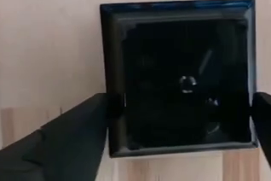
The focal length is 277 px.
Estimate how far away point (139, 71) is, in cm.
9.9
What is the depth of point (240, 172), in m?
0.119
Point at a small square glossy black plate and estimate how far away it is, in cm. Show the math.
Pixel: (178, 64)
Edge pixels: (177, 1), (184, 152)
Size in the image = √((184 - 177)² + (152 - 1)²) = 151 px
Real size ≈ 5.5 cm
Distance = focal length × real size / size in the image = 277 × 5.5 / 151 = 10.1 cm
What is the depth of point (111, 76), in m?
0.100
